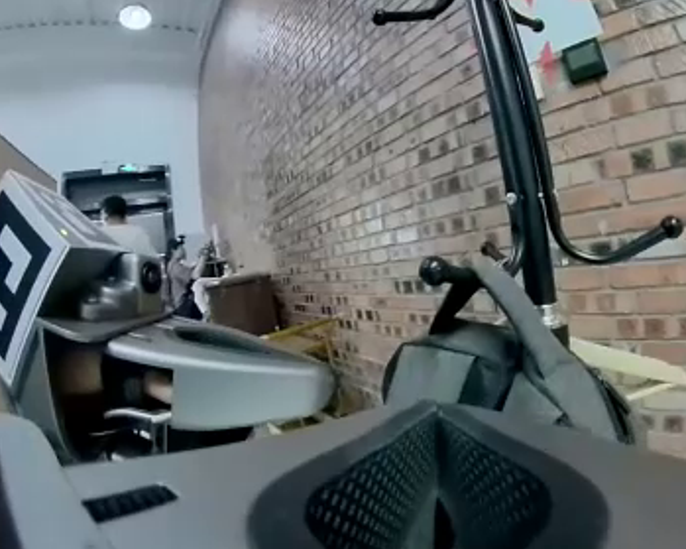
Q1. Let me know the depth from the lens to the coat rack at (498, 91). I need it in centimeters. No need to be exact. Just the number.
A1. 24

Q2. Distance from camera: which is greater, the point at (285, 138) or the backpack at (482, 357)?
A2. point at (285, 138)

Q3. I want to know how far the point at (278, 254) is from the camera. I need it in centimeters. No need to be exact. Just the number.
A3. 217

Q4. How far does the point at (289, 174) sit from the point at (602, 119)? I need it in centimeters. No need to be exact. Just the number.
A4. 162

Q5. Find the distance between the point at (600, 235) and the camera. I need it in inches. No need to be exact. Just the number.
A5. 18

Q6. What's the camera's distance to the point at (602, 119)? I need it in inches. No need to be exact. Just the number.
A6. 16

